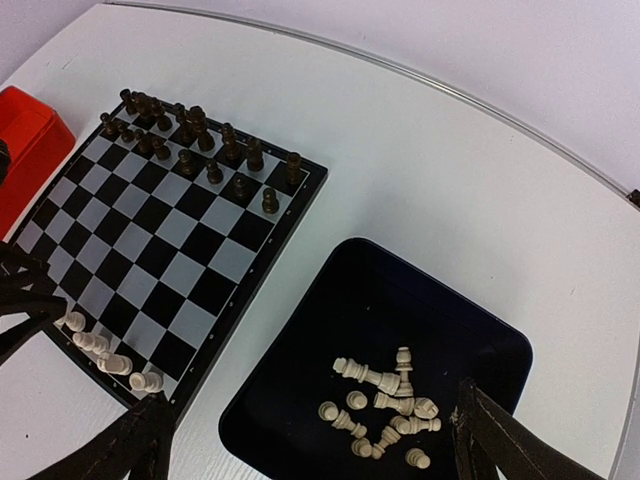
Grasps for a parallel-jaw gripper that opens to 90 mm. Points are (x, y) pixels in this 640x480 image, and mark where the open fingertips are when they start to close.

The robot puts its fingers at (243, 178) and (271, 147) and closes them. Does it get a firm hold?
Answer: Yes

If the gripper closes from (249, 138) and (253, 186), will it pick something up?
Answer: No

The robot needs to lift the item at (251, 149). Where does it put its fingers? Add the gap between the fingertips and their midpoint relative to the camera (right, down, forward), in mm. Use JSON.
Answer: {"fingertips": [[242, 156], [271, 166]], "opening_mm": 32, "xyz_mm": [-54, -76, 323]}

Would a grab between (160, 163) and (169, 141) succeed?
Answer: Yes

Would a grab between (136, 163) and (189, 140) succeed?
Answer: No

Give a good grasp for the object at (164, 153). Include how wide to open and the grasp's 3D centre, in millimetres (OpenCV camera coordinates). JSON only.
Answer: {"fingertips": [[161, 164], [166, 140]], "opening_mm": 32, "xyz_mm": [-155, -92, 327]}

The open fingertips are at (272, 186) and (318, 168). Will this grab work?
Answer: Yes

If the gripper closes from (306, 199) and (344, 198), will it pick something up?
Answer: No

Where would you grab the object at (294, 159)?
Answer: [[274, 174], [311, 173]]

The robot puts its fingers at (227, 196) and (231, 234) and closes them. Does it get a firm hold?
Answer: No

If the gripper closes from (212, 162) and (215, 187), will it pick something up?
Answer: Yes

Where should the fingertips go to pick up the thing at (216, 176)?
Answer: [[203, 171], [227, 178]]

